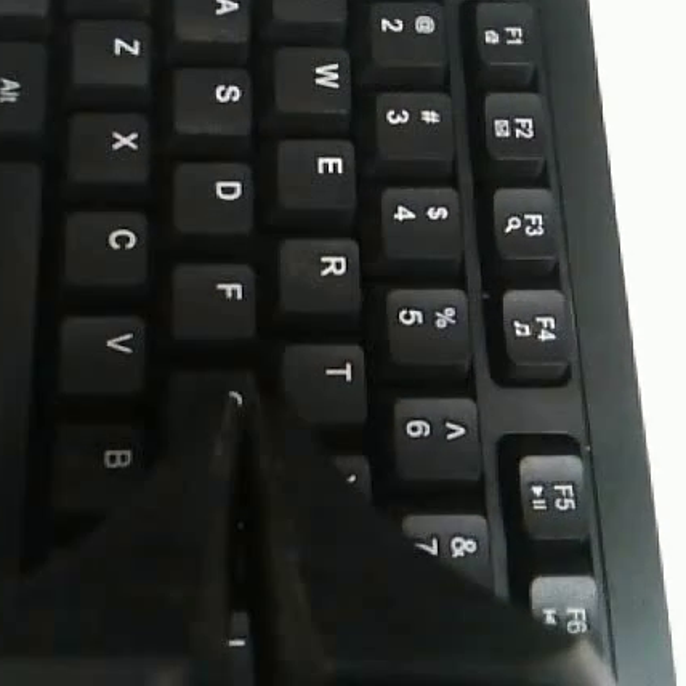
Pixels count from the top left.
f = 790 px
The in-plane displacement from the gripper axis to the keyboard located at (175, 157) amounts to 12 mm left and 42 mm up.
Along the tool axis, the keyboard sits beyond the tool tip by 41 mm.
